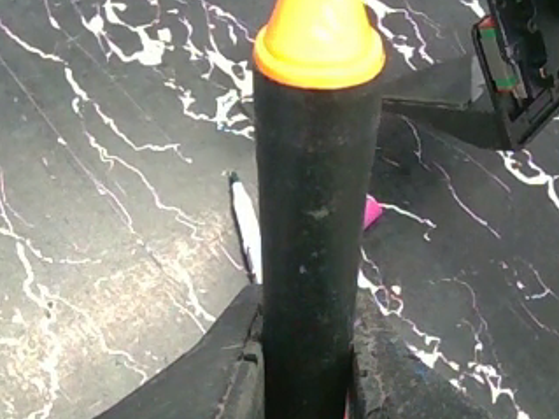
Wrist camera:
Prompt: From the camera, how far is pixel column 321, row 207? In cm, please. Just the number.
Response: 9.6

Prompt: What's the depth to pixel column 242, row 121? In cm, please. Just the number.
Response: 38.5

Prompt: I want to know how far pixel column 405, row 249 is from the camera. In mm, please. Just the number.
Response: 386

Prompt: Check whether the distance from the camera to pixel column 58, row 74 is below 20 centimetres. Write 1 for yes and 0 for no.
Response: 0

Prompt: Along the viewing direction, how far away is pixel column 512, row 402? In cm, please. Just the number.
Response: 37.3

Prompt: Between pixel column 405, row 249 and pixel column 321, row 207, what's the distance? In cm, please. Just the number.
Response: 29.7

